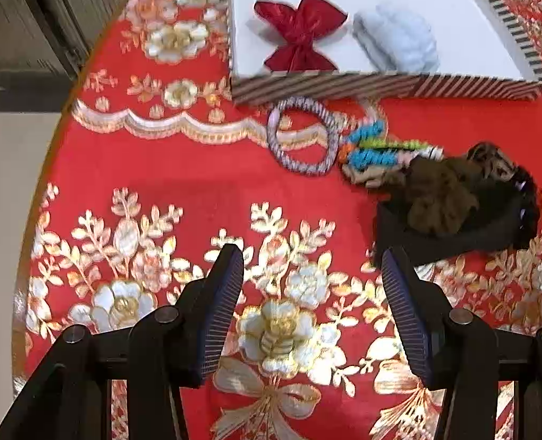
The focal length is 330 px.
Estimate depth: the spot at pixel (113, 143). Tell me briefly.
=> About 22.8 centimeters from the camera.
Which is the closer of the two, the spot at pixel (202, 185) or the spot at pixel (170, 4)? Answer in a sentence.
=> The spot at pixel (202, 185) is in front.
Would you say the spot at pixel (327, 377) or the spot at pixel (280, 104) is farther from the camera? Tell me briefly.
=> The spot at pixel (280, 104), I'd say.
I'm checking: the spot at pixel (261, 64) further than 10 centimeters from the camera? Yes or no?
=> yes
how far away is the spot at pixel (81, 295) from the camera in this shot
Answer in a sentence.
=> It's about 20.1 centimeters away.
